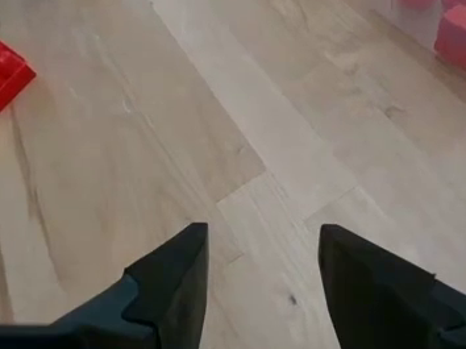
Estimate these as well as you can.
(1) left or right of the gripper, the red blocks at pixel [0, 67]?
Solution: It's left for the red blocks at pixel [0, 67].
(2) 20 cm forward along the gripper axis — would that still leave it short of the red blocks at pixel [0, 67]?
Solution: Yes.
